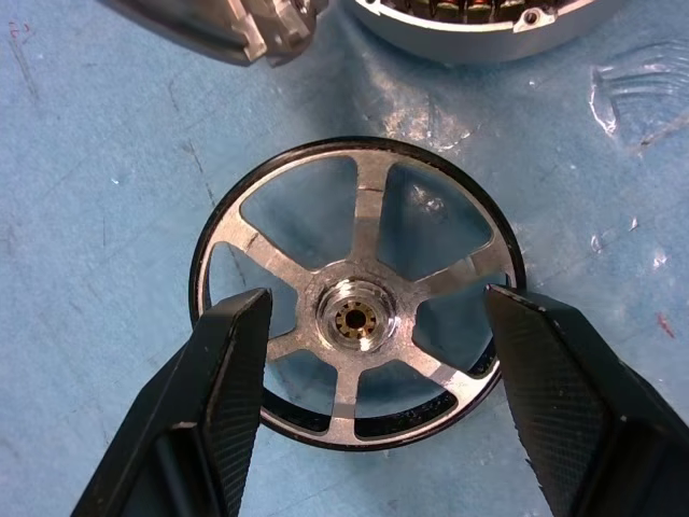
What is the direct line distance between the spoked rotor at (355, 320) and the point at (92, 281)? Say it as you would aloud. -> eleven centimetres
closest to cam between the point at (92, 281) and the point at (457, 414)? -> the point at (457, 414)
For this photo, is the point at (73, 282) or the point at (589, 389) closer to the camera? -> the point at (589, 389)
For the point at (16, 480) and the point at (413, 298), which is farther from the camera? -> the point at (16, 480)
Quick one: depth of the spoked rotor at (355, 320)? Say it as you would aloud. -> twelve centimetres
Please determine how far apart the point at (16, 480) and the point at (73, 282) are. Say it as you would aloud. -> ten centimetres
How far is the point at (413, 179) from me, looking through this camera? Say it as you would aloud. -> twelve centimetres
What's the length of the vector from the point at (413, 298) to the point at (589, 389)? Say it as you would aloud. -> five centimetres
